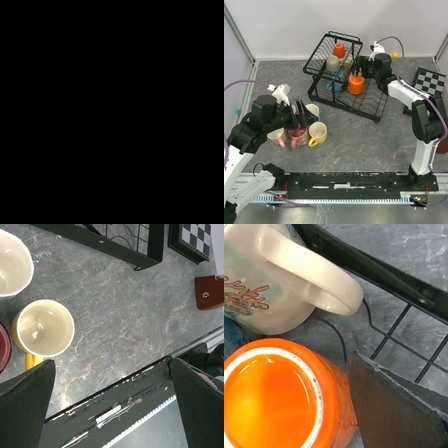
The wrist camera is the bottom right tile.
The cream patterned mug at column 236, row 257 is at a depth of 169 mm.
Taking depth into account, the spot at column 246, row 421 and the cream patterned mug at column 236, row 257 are 96 mm apart.
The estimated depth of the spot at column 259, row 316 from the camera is 237 mm.
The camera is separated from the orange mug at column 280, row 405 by 185 mm.
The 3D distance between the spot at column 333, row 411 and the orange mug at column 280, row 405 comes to 31 mm.
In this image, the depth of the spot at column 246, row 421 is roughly 186 mm.
